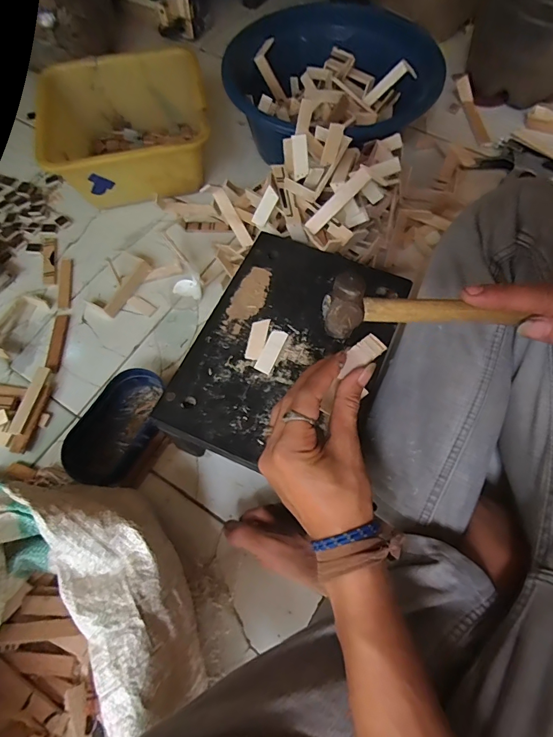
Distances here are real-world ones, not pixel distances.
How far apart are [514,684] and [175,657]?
26.7cm

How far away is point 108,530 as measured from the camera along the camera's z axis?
1.250 ft

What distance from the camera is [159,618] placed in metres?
0.37

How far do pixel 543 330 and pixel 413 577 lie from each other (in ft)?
0.74

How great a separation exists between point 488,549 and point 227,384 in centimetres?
30.2

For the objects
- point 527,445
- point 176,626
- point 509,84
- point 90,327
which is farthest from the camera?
point 509,84

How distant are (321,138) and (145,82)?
396 mm

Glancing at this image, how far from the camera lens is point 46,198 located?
71.9cm

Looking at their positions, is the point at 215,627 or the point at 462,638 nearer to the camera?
the point at 462,638

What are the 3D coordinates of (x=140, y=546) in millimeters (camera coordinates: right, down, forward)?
(-129, 170, 388)

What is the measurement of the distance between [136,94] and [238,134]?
0.633 ft

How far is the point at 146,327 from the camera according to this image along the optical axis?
0.62m

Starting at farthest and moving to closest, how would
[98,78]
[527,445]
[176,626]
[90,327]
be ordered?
[98,78] > [90,327] > [527,445] > [176,626]

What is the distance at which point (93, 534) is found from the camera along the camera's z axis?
0.38 meters

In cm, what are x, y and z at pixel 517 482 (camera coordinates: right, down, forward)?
(25.9, 12.3, 43.7)

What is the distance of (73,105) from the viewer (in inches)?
28.26

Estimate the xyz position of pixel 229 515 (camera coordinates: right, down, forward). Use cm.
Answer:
(-5.8, 18.3, 50.9)

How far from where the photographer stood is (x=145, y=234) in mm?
692

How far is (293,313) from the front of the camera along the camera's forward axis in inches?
18.63

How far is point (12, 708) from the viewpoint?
41.8cm

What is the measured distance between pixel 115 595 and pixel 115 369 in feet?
1.04

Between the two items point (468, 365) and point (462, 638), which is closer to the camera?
point (462, 638)

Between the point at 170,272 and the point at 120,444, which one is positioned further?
the point at 170,272
